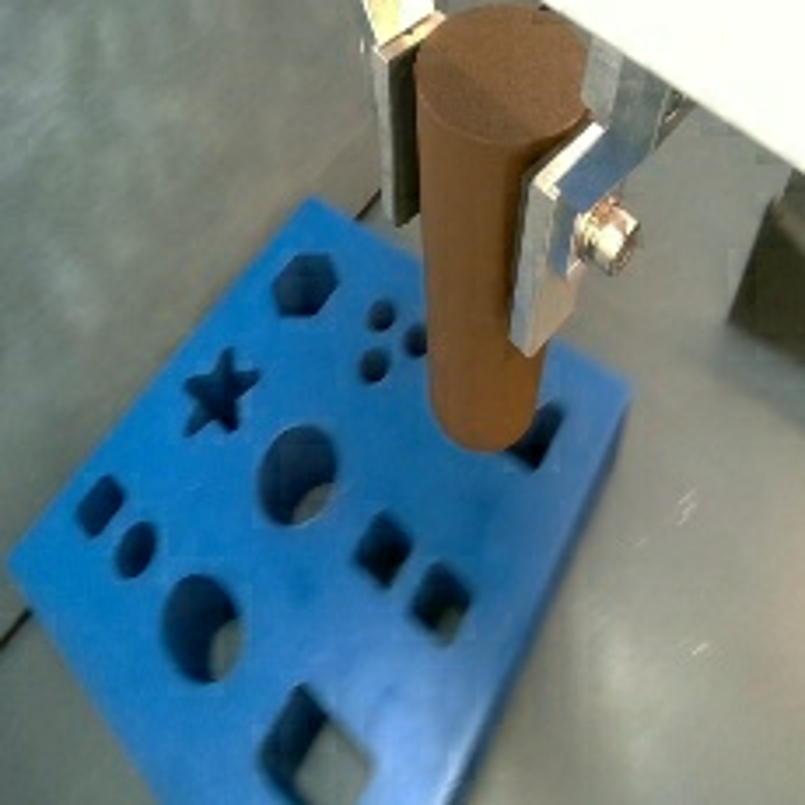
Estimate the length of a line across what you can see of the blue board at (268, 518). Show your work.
Real span: about 23.1 cm
Edges: (117, 431), (517, 663)
Span in pixels = sqrt((517 - 117)^2 + (663 - 431)^2) = 462 px
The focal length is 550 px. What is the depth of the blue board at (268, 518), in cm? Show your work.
Distance from the camera = focal length * real span / span in pixels = 550 * 23.1 / 462 = 27.5 cm
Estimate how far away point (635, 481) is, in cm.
30.3
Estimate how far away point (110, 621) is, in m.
0.252
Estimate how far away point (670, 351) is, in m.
0.337
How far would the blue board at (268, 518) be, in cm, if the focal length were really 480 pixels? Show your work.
Distance from the camera = focal length * real span / span in pixels = 480 * 23.1 / 462 = 24.0 cm
